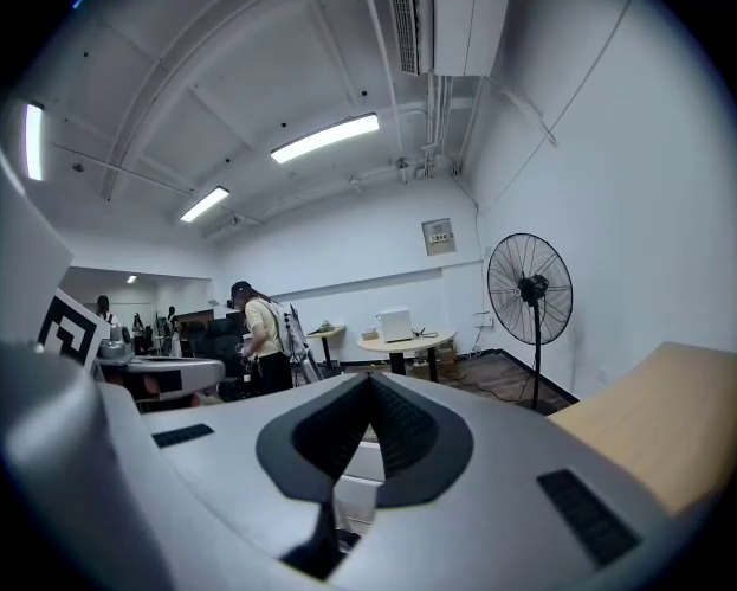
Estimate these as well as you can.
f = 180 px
The distance between the lens and point (418, 290) is 288 cm.
The distance between the lens and point (490, 210) is 201 cm.
The distance between the lens and point (325, 122) is 168 cm.
The distance between the lens and point (445, 255) is 267 cm.
The distance between the lens and point (470, 272) is 259 cm.
